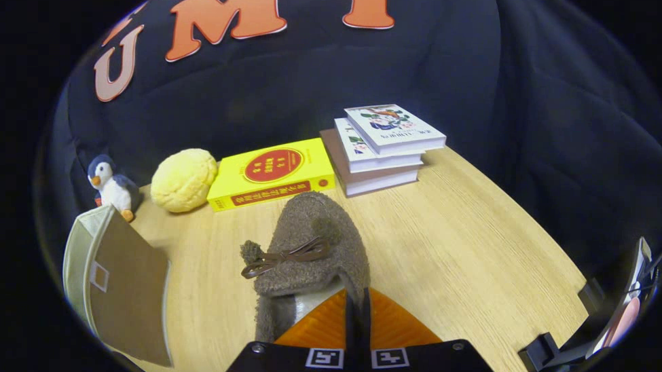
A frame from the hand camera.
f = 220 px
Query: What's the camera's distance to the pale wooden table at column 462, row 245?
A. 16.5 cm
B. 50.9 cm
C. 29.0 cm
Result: C
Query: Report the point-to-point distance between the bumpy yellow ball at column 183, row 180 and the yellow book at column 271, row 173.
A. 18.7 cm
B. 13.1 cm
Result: A
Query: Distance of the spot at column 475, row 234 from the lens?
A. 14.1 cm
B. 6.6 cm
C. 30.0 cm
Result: C
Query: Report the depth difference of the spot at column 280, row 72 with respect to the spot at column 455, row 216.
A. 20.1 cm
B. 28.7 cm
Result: A
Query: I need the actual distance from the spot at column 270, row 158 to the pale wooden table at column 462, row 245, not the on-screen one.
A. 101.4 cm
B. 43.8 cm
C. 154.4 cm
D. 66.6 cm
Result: B
